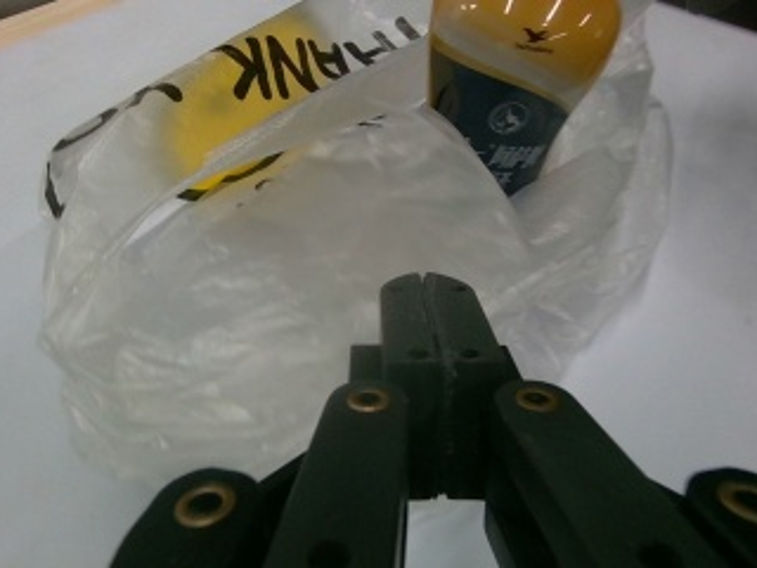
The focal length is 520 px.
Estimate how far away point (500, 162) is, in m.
0.19
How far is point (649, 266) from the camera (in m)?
0.26
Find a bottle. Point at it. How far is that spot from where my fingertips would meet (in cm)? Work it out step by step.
Where the fingertips would meet: pixel (417, 318), depth: about 11.4 cm
Bottle: pixel (519, 50), depth: about 15.0 cm
Forward = object depth - fingertip depth = 15.0 - 11.4 = 3.6 cm
Right of the fingertips: about 3.3 cm
Down from the fingertips: about -7.6 cm
Total distance = sqrt(forward^2 + right^2 + down^2) = sqrt(3.6^2 + 3.3^2 + (-7.6)^2) = 9.0 cm
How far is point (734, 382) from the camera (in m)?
0.23
